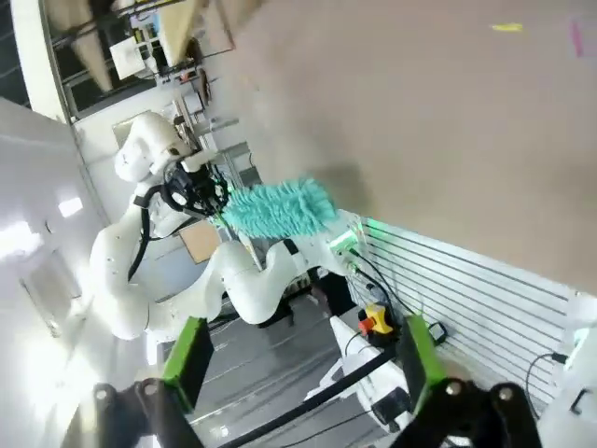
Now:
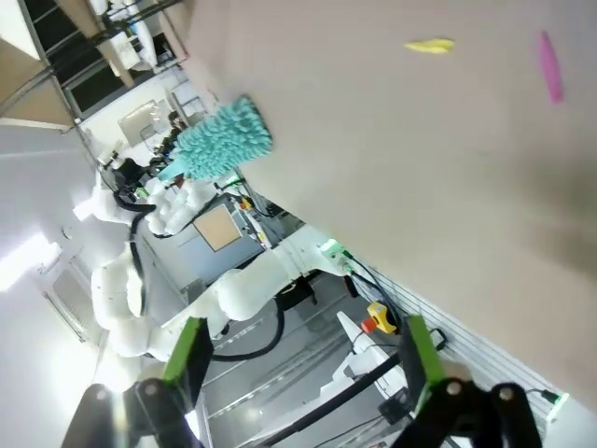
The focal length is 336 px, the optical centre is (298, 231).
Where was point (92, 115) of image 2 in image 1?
[88, 116]
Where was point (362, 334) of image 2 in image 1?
[356, 336]
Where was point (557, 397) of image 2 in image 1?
[567, 356]
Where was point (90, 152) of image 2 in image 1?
[80, 152]
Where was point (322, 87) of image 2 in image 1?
[399, 60]
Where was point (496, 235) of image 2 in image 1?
[536, 159]
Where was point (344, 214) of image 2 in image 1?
[388, 180]
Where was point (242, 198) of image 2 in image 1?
hidden
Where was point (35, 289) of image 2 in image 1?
[13, 276]
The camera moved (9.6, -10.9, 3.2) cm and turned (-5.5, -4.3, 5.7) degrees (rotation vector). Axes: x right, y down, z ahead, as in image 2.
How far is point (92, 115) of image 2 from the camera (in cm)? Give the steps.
In image 1: (88, 116)
Lens distortion: too large to triangulate
Depth ≈ 534.8 cm
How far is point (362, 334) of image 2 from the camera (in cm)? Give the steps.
In image 1: (356, 336)
Lens distortion: small
With the camera's turn undone = (356, 336) rotated by (5.5, 4.3, -5.7) degrees = (389, 296)
Parallax in y = 296 − 334 = -38 px
Pixels from centre = 296 − 231 = 65 px
Depth = (focal length × move down − pixels from centre × move ahead) / parallax = (336 × (-10.9) − 65 × 3.2) / (-38) = (-3662.4 − 208) / (-38) = -3870.4 / (-38) = 101.9 cm
